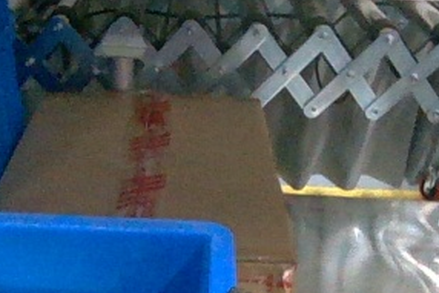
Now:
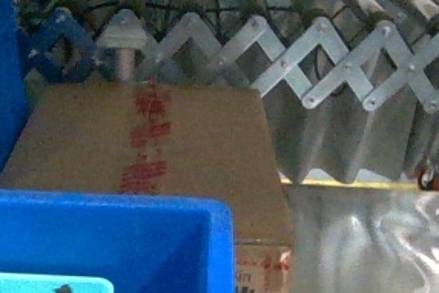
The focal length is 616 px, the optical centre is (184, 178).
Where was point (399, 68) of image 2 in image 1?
[403, 76]
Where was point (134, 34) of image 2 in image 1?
[132, 43]
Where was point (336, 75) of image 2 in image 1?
[339, 84]
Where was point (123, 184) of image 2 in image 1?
[121, 199]
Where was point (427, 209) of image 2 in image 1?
[430, 220]
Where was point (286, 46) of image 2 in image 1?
[287, 54]
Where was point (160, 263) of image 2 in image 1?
[159, 287]
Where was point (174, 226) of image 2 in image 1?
[173, 250]
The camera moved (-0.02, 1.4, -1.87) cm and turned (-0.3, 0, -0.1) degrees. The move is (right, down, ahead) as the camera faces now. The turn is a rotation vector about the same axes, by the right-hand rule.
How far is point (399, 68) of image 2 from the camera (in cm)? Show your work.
In image 1: (403, 76)
Lens distortion: small
With the camera's turn undone = (403, 76) rotated by (0.3, 0, 0.1) degrees = (403, 73)
Parallax in y = 73 - 68 = 5 px, too small to triangulate
Estimated depth: about 108.2 cm
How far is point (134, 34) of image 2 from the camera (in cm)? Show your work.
In image 1: (132, 43)
Lens distortion: small
With the camera's turn undone = (132, 43) rotated by (0.3, 0, 0.1) degrees = (132, 40)
Parallax in y = 40 - 34 = 6 px, too small to triangulate
Estimated depth: about 105.6 cm
